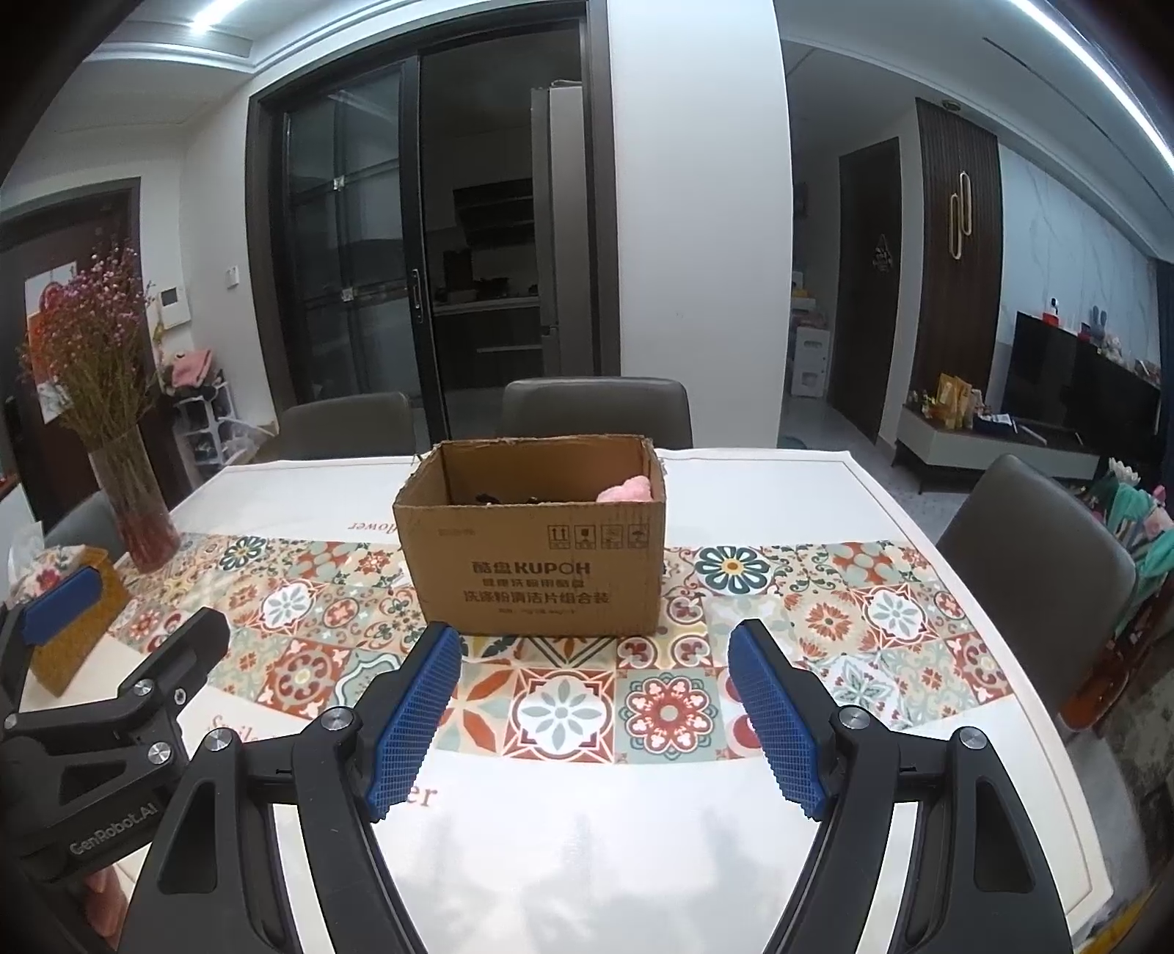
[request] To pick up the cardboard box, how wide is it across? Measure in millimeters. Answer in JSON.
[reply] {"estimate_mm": 228}
